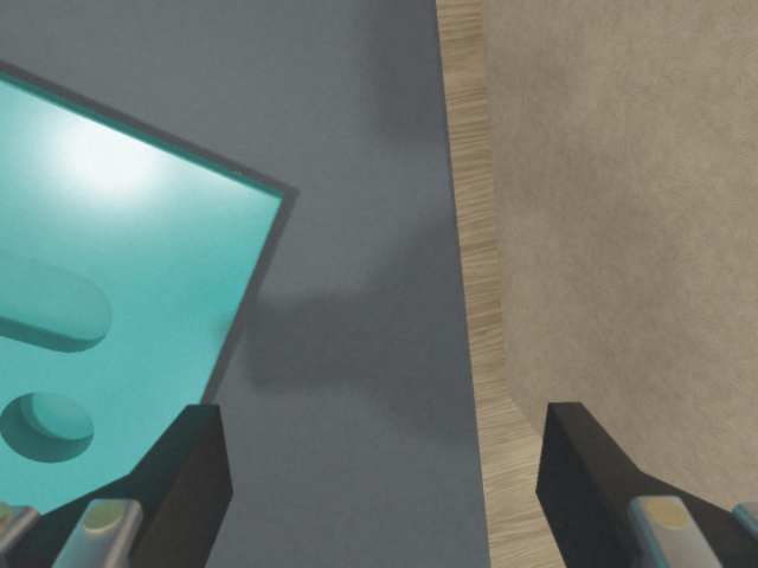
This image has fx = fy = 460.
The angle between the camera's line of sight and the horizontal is 68°.
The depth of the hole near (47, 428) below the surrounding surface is 1.0 cm.
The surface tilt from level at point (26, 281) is 0°.
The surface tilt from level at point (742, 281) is 90°.
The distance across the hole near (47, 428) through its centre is 2.2 cm.
